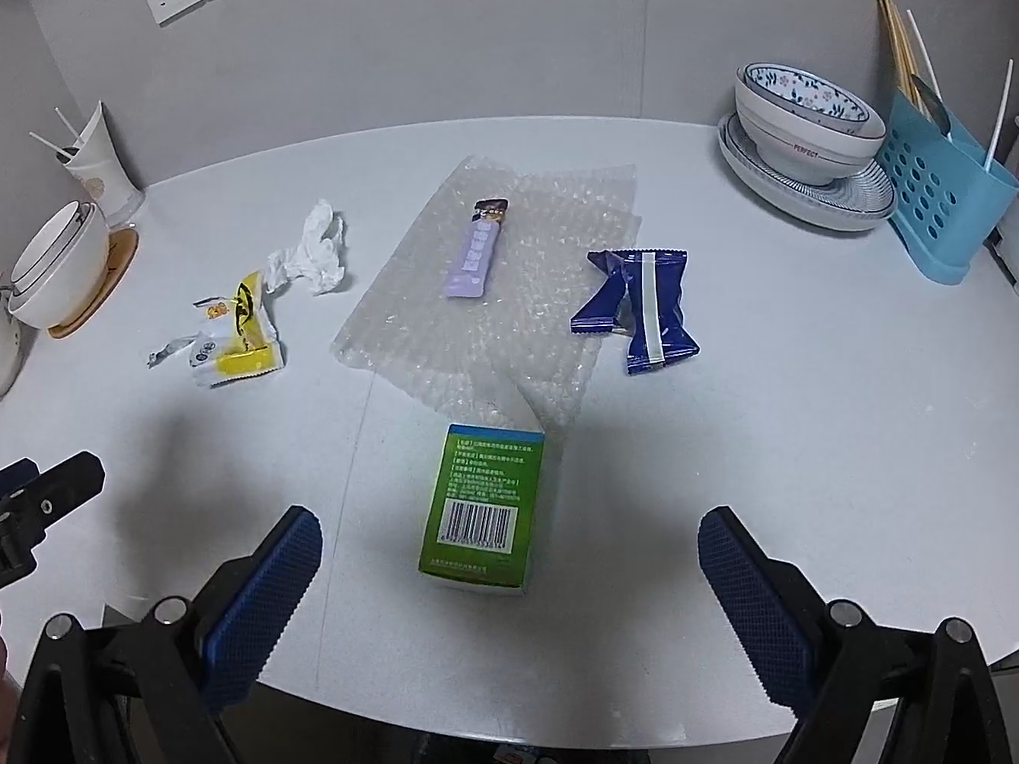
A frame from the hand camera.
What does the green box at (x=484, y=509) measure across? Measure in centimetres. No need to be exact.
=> 5
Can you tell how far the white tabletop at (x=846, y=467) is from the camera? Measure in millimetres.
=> 240
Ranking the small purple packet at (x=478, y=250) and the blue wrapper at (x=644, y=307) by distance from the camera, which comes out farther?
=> small purple packet
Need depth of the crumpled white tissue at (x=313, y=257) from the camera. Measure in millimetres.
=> 351
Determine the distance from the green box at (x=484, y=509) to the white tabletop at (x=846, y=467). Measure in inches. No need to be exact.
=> 9
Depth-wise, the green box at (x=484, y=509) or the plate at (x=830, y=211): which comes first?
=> green box
